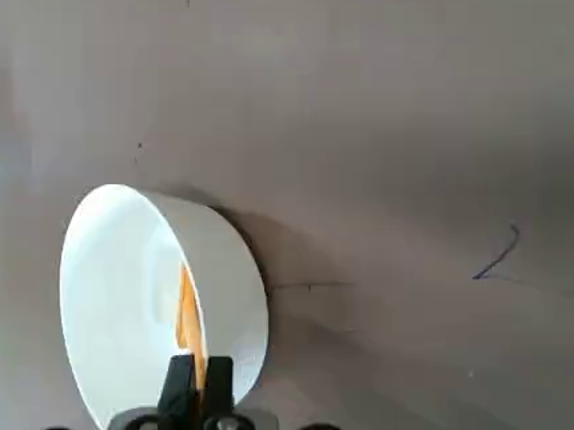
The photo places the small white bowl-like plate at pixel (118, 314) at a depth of 27 cm.
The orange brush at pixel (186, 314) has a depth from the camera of 21 cm.
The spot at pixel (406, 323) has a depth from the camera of 18 cm.
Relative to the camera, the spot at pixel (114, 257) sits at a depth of 26 cm.
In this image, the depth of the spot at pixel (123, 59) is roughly 28 cm.
